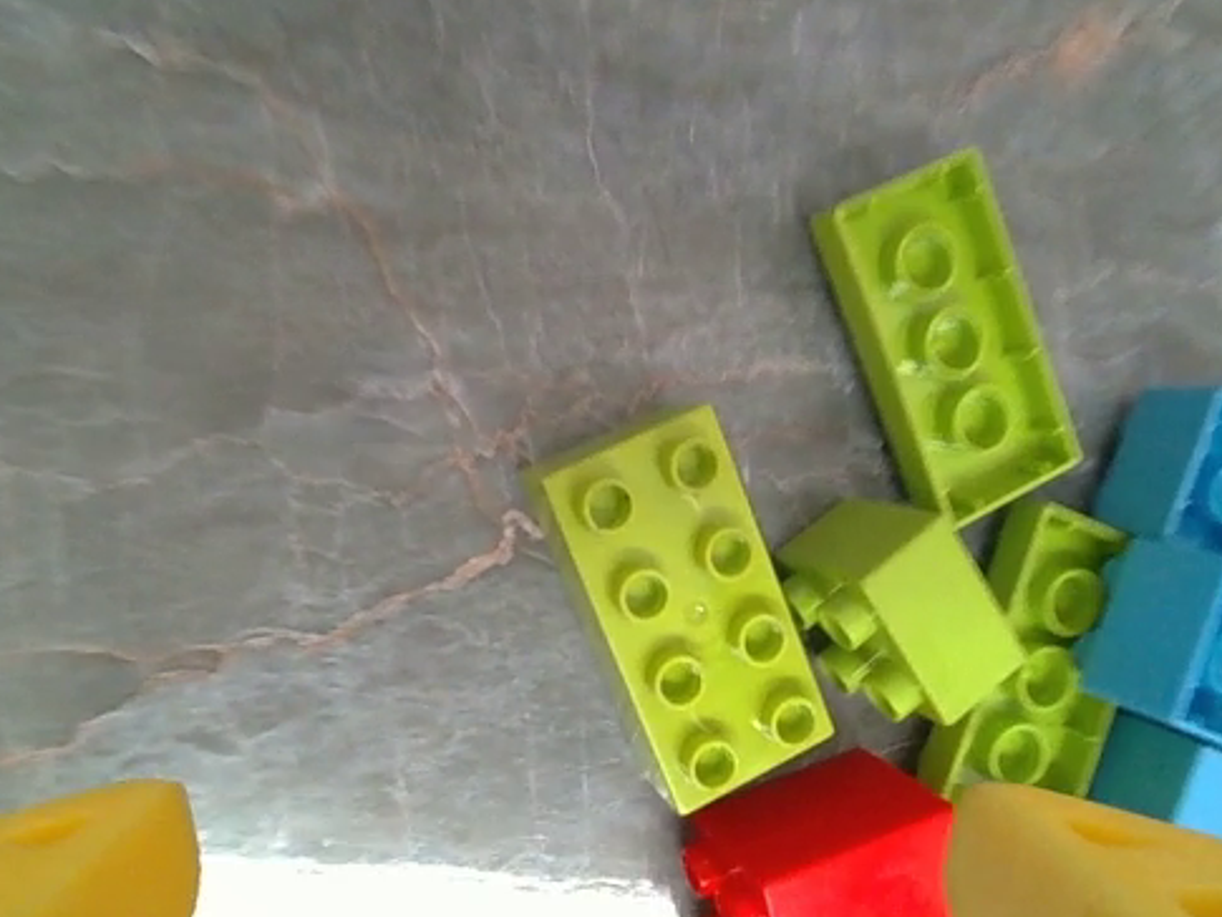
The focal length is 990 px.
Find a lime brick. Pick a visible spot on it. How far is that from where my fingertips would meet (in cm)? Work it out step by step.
Where the fingertips would meet: at (569, 830), depth ≈ 9.4 cm
Lime brick: at (890, 598), depth ≈ 16.2 cm
Forward = object depth - fingertip depth = 16.2 - 9.4 = 6.8 cm
Right of the fingertips ≈ 5.3 cm
Down from the fingertips ≈ -1.3 cm
Straight-line distance = √(forward² + right² + down²) = √(6.8² + 5.3² + (-1.3)²) = 8.7 cm
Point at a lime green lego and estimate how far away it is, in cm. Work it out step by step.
Location: (918, 260)
Opposite edges: (892, 182), (1010, 501)
Size in pixels = √((1010 - 892)² + (501 - 182)²) = 340 px
Physical size ≈ 6.4 cm
Depth = focal length · physical size / size in pixels = 990 · 6.4 / 340 = 18.6 cm
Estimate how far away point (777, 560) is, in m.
0.189
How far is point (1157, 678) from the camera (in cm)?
17.4
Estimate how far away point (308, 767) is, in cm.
17.1
